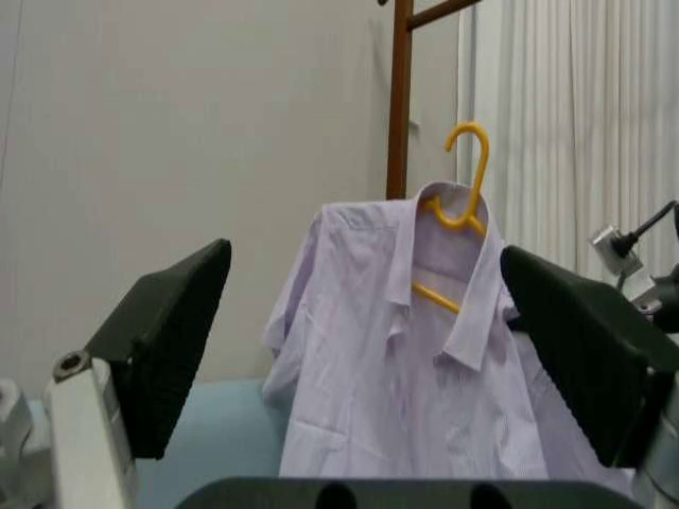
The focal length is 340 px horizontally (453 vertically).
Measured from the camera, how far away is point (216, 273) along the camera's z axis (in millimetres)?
113

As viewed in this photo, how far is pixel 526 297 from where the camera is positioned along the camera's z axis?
11.5cm

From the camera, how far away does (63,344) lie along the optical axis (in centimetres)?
48.1
